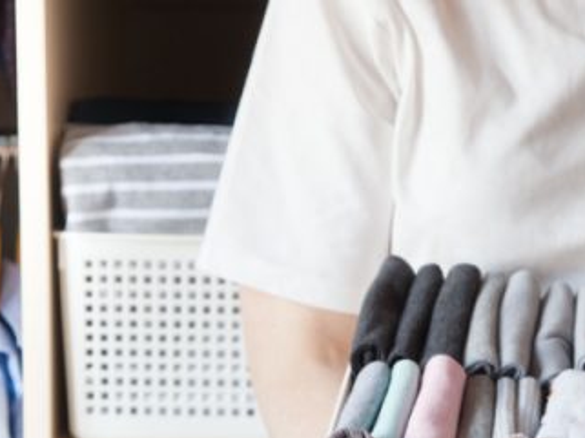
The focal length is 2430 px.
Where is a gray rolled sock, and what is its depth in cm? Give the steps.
Pixel: (518, 323)
Endpoints: (514, 378), (522, 271)
Span in pixels = √((522 − 514)² + (378 − 271)²) = 107 px
Real span ≈ 7.2 cm
Distance = focal length × real span / span in pixels = 2430 × 7.2 / 107 = 163.5 cm
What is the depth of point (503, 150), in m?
1.749
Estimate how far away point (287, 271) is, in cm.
181.8
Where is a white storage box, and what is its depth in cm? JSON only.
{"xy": [152, 344], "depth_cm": 206.4}
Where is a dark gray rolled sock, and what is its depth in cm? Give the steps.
Pixel: (381, 312)
Endpoints: (358, 371), (400, 258)
Span in pixels = √((400 − 358)² + (371 − 258)²) = 121 px
Real span ≈ 8.2 cm
Distance = focal length × real span / span in pixels = 2430 × 8.2 / 121 = 164.7 cm
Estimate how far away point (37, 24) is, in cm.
197.9
